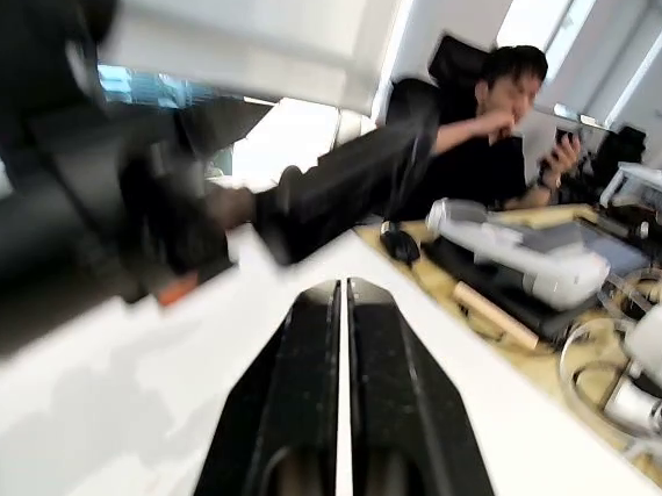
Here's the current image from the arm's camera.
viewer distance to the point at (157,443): 0.271 m
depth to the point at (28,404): 0.272 m
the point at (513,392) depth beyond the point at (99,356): 0.076 m
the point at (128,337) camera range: 0.350 m
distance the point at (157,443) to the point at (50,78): 0.257 m
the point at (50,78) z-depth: 0.126 m
